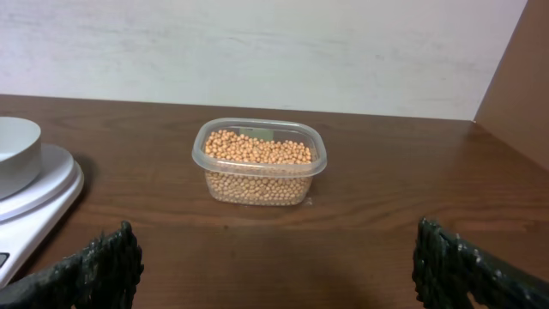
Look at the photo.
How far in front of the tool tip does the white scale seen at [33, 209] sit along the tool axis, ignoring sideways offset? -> About 6.1in, forward only.
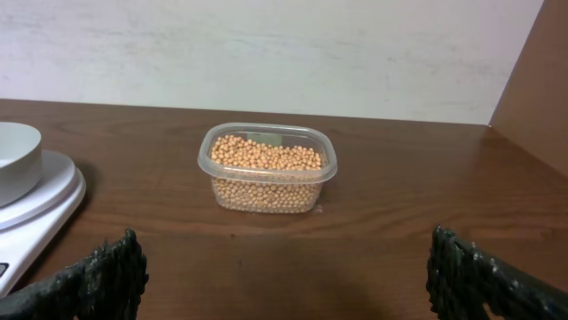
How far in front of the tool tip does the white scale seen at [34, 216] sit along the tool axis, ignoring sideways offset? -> About 6.1in, forward only.
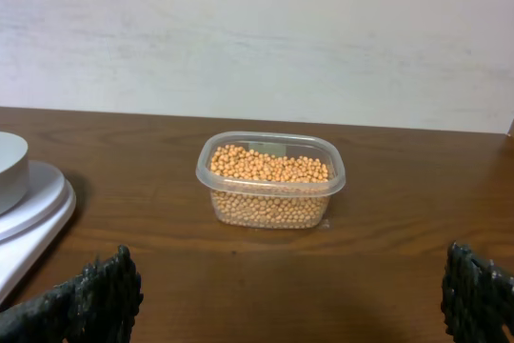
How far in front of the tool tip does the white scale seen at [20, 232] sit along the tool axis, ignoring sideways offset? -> About 6.1in, forward only.
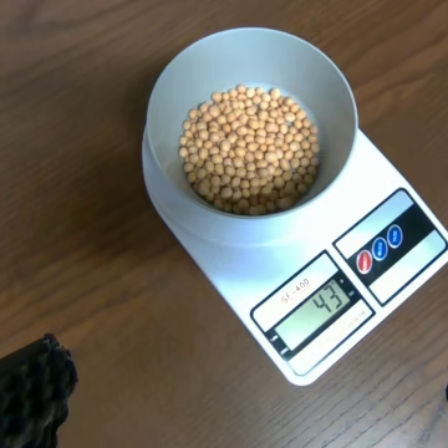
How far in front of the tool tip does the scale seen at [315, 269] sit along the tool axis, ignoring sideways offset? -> About 6.4in, forward only.
